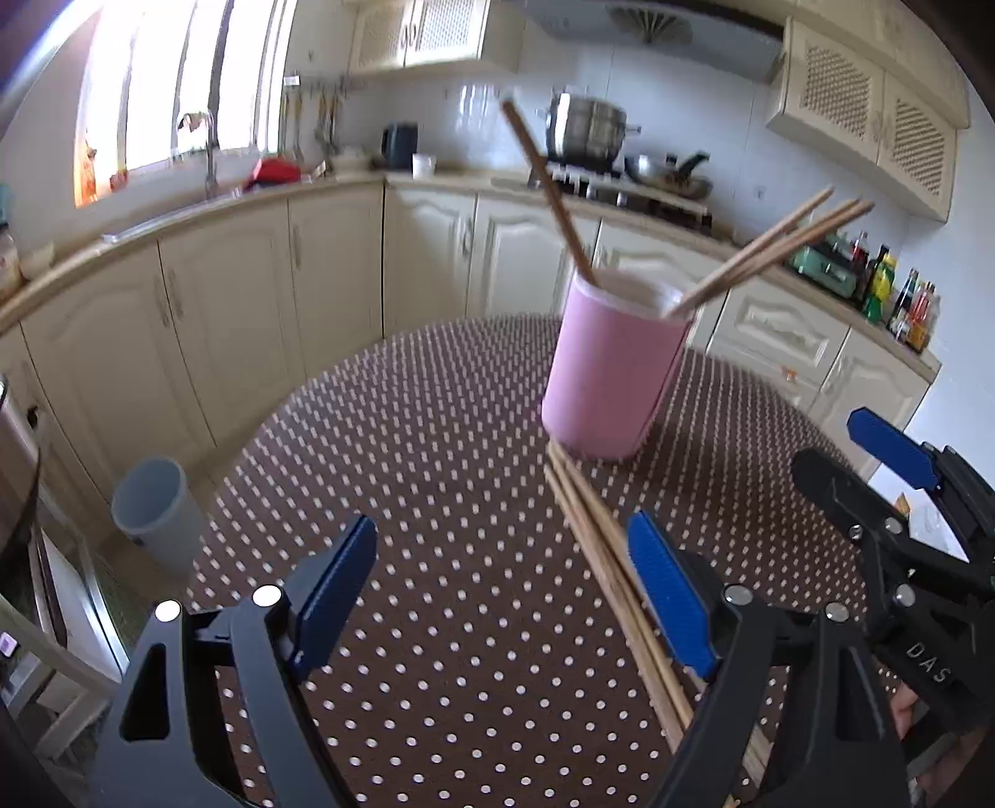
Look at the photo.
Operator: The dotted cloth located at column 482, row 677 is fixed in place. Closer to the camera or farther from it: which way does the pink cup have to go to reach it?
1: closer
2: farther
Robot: 1
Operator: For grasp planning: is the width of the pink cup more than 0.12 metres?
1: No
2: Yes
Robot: 1
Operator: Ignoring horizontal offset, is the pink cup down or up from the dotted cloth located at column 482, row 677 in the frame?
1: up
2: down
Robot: 1
